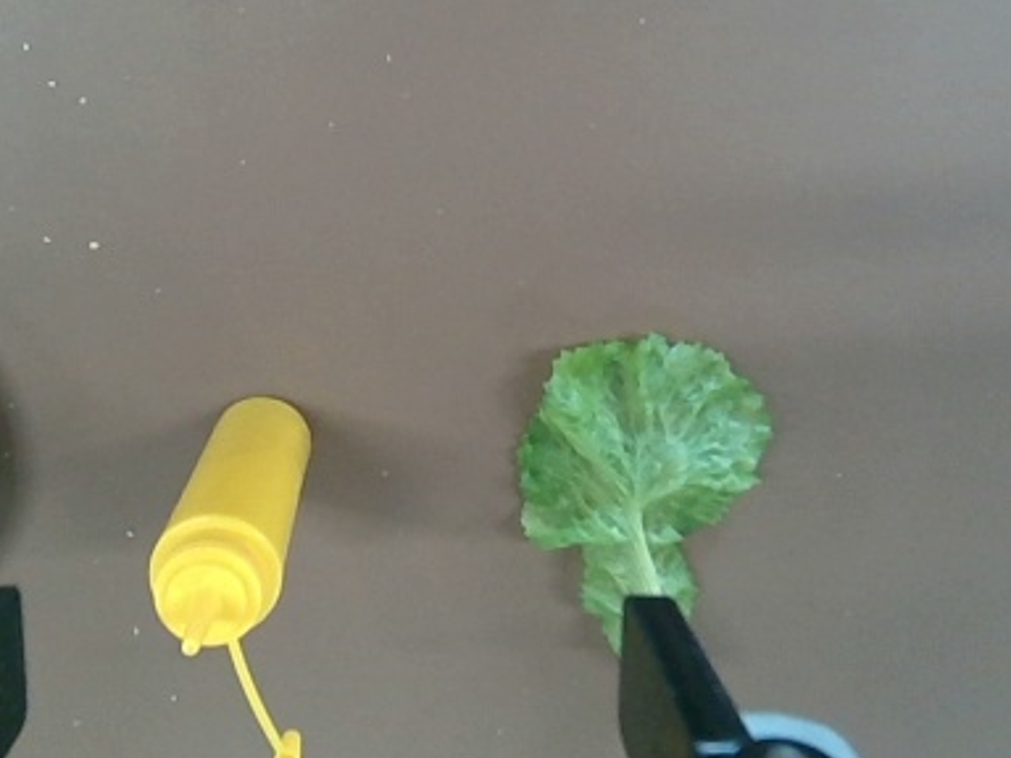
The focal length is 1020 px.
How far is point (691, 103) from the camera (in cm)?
46.0
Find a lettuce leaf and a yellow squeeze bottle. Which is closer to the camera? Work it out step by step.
Lettuce leaf: at (646, 438), depth ≈ 46.7 cm
Yellow squeeze bottle: at (219, 556), depth ≈ 34.9 cm
Comparison: 34.9 < 46.7
Answer: yellow squeeze bottle
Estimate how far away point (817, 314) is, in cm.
47.7
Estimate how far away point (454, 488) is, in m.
0.50
